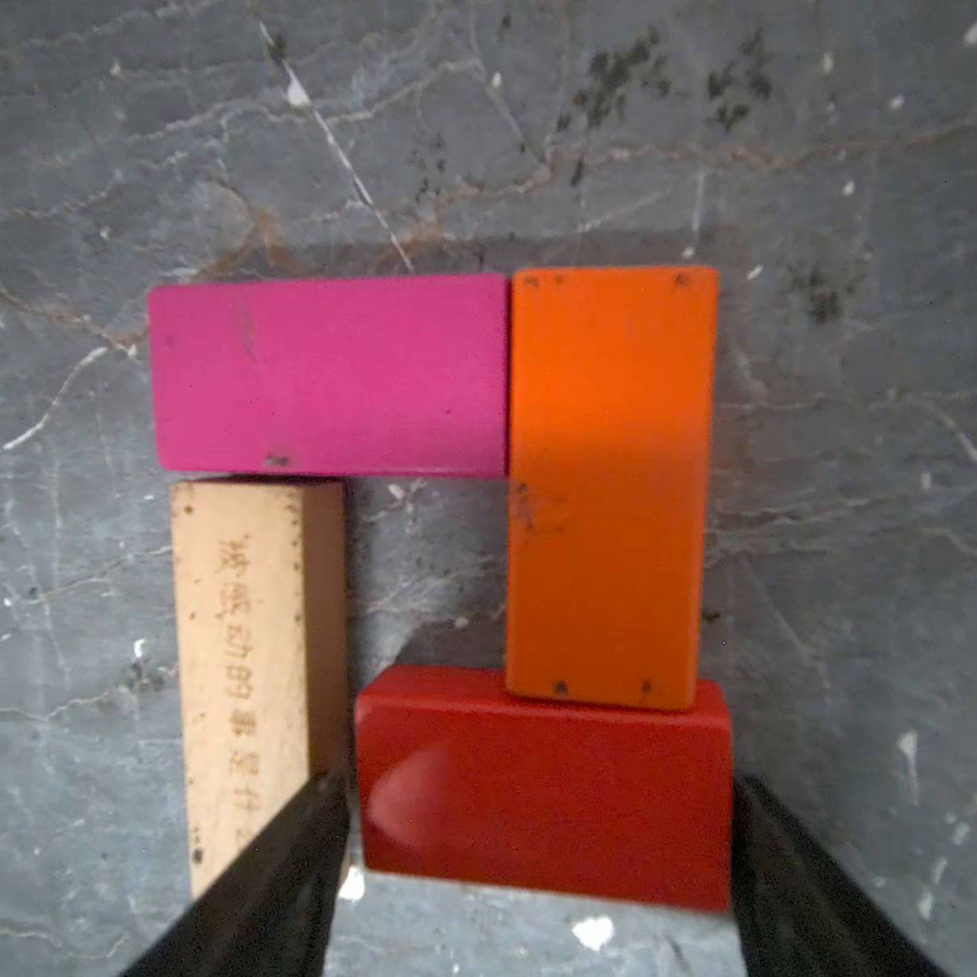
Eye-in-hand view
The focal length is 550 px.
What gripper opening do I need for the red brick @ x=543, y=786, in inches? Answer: Approx. 1.2 in
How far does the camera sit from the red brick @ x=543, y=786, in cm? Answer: Approx. 8.6 cm
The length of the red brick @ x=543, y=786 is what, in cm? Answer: Approx. 6.0 cm
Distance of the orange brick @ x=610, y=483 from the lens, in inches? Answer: Approx. 3.1 in
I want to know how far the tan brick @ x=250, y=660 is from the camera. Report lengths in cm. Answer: Approx. 9.4 cm
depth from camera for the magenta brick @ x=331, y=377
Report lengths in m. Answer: Approx. 0.085 m
